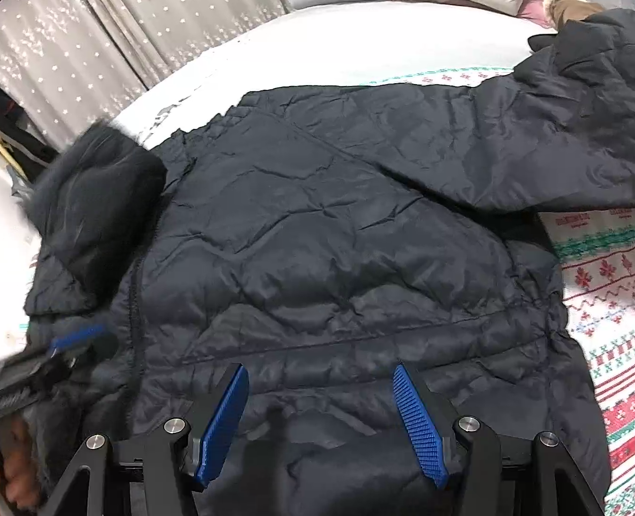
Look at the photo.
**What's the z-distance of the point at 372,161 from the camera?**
20.8 centimetres

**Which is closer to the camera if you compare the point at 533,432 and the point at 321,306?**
the point at 533,432

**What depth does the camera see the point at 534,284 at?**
13.0 centimetres

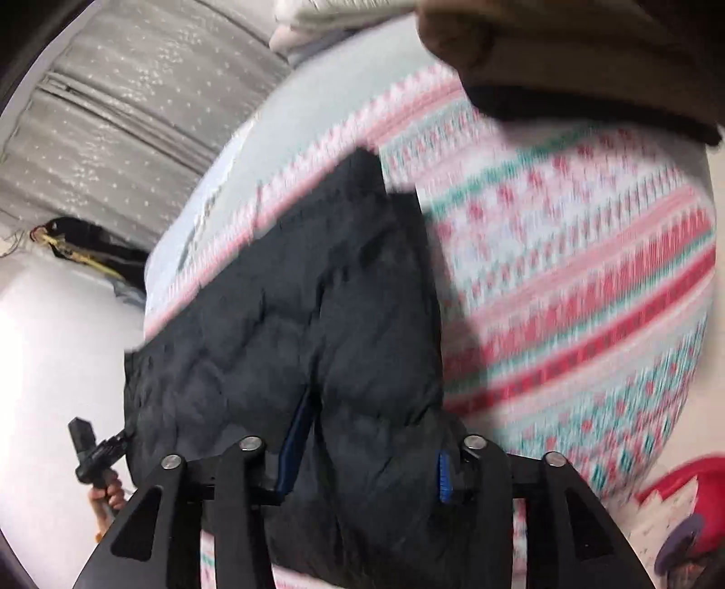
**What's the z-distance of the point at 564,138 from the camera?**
15.5 centimetres

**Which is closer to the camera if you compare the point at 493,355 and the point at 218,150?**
the point at 493,355

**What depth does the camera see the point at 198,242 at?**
66.8 centimetres

